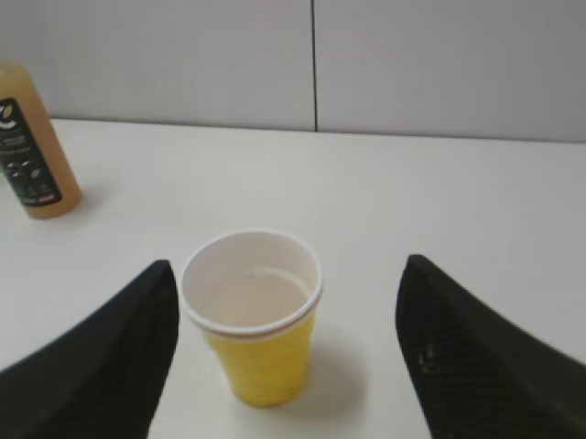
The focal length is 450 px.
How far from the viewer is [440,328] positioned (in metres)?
0.095

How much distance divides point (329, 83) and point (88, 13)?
268mm

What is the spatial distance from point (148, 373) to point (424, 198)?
0.306 m

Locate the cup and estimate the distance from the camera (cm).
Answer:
[257, 316], 25.9 cm

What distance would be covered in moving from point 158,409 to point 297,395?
0.077 meters

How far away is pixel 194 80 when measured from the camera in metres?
0.505

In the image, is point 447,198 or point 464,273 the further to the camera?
point 447,198

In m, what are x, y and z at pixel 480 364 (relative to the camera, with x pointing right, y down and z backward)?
(0.032, 0.028, -0.079)

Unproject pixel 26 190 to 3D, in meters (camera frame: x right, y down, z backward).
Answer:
(-0.221, -0.010, -0.373)

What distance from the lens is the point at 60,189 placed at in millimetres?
386

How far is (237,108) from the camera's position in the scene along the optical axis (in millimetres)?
514

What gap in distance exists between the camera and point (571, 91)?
1.363 ft

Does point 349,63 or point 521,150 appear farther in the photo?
point 349,63

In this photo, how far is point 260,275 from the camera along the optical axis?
25.3 centimetres

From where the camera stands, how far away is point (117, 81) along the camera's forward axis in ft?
1.740

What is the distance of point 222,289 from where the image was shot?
0.243m

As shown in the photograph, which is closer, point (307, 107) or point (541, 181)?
point (541, 181)

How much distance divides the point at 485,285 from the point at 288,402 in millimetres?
147
